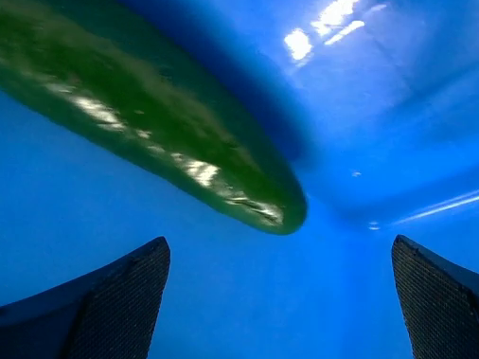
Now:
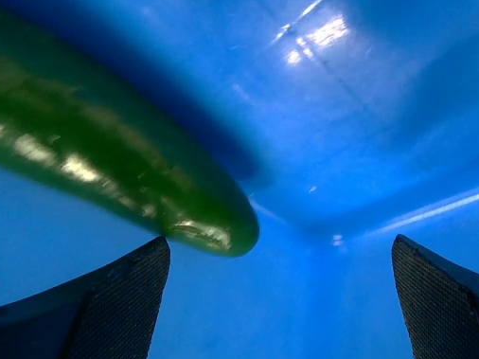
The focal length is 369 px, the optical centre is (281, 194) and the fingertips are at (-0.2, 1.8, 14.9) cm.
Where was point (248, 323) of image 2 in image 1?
[293, 298]
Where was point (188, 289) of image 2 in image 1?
[241, 262]
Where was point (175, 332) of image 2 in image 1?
[228, 301]
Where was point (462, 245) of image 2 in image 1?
out of view
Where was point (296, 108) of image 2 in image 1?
[343, 84]
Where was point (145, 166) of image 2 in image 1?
[213, 144]
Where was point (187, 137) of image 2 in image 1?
[247, 118]
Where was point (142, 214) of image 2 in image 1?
[207, 191]
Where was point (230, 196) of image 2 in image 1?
[283, 176]
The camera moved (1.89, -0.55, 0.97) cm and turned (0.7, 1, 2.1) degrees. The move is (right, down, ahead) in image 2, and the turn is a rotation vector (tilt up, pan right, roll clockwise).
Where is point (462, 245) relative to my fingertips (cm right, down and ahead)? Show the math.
Same point in image 1: out of view, so can't triangulate
Estimated depth ≈ 17.3 cm
Right of the camera = (x - centre x) · depth / focal length = (462 - 281) · 17.3 / 369 = 8.5 cm
Down from the camera = (y - centre y) · depth / focal length = (245 - 194) · 17.3 / 369 = 2.4 cm
Offset = (right, down, depth) - fingertips = (8.5, 2.4, 17.3) - (-0.2, 1.8, 14.9) = (8.7, 0.6, 2.4) cm
Between the fingers? no
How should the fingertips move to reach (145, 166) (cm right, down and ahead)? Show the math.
Same point in image 1: (213, 144)
Lens distortion: small
With the camera's turn undone = (213, 144) rotated by (-0.7, -1, -2.1) degrees = (205, 151)
Parallax in x = 205 - 145 = 60 px
Pixels from centre = 205 - 281 = -76 px
Depth = (focal length · move right - pixels from centre · move ahead) / parallax = (369 · 1.89 - (-76) · 0.97) / 60 = (697.41 - (-73.72)) / 60 = 771.13 / 60 = 12.9 cm
Right of the camera = (x - centre x) · depth / focal length = (145 - 281) · 12.9 / 369 = -4.8 cm
Down from the camera = (y - centre y) · depth / focal length = (166 - 194) · 12.9 / 369 = -1.0 cm
Offset = (right, down, depth) - fingertips = (-4.8, -1.0, 12.9) - (-0.2, 1.8, 14.9) = (-4.6, -2.8, -2.0) cm
Between the fingers? no
